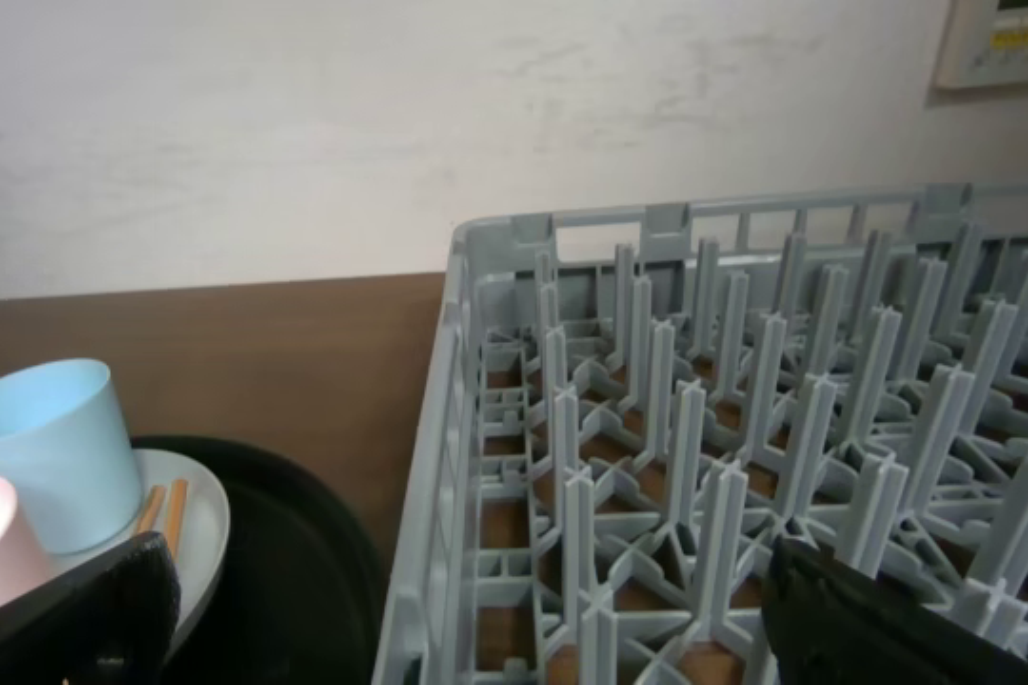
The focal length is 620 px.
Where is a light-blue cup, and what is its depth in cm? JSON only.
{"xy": [59, 459], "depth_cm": 29.0}
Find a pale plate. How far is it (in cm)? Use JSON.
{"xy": [164, 467], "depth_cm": 35.5}
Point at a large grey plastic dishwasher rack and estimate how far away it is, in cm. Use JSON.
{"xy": [676, 444], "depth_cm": 27.3}
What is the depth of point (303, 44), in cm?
54.1
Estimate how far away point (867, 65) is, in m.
0.529
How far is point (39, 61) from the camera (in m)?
0.561
